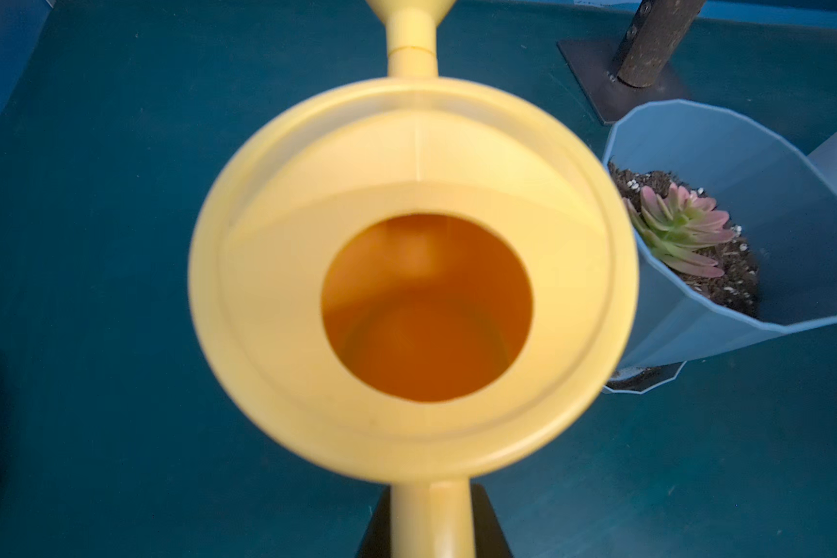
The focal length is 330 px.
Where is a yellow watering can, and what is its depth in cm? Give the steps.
Position in the image: (467, 208)
Edges: (248, 141), (585, 407)
Size in the image = sqrt((585 - 248)^2 + (407 - 141)^2) = 429 px
Actual size ≈ 7.8 cm
Depth = focal length * actual size / size in the image = 330 * 7.8 / 429 = 6.0 cm
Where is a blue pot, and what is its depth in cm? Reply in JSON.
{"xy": [693, 140], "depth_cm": 20.5}
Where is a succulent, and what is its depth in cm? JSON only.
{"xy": [680, 223], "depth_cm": 18.1}
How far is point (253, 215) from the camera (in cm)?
6.2
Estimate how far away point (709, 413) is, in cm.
25.3
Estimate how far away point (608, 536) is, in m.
0.21
